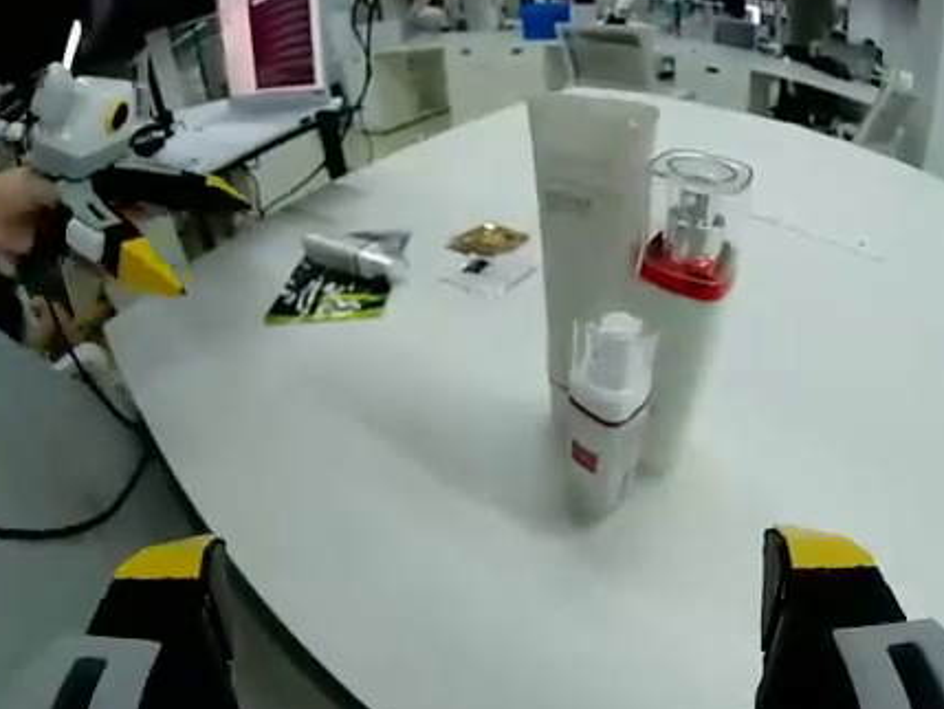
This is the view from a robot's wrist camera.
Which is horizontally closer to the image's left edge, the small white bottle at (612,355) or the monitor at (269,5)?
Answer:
the monitor
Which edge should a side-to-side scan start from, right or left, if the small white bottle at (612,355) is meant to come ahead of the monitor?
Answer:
right
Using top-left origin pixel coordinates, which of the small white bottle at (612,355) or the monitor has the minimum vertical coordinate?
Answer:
the monitor
